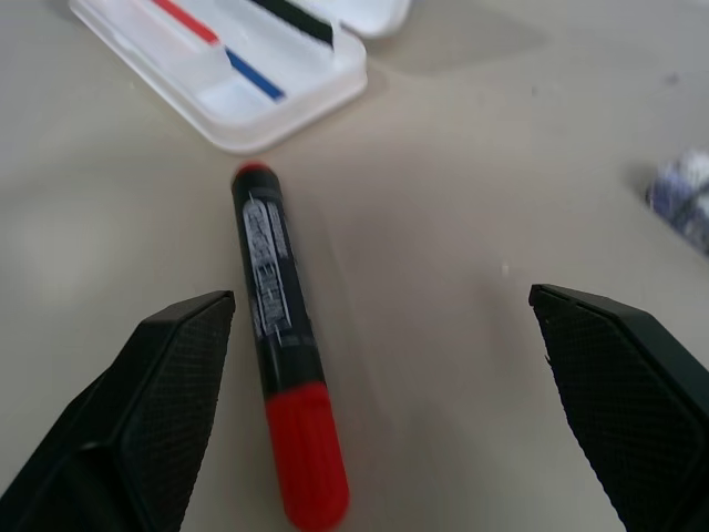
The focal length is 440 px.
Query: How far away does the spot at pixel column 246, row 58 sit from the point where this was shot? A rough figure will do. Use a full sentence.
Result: From the lens, the spot at pixel column 246, row 58 is about 8 in away.
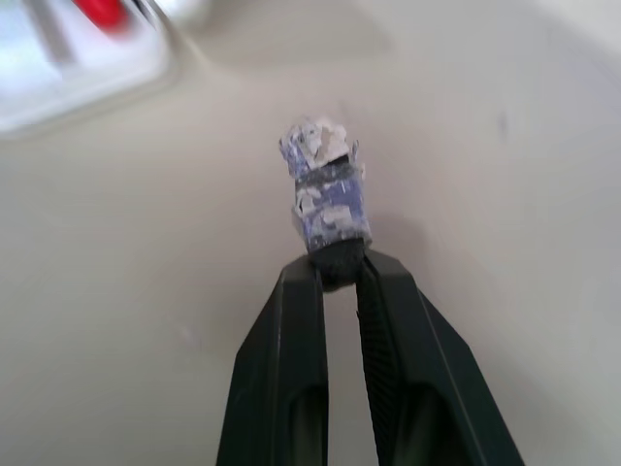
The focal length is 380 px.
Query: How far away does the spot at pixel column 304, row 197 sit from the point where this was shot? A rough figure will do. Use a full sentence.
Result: From the lens, the spot at pixel column 304, row 197 is about 4 in away.
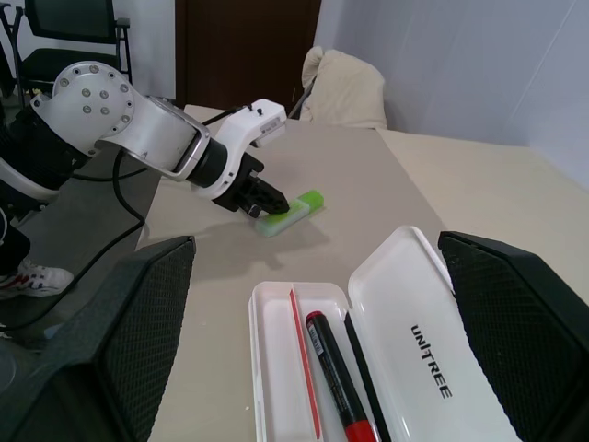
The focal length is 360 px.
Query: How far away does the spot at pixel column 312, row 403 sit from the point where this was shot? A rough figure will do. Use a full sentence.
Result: From the lens, the spot at pixel column 312, row 403 is about 11 in away.
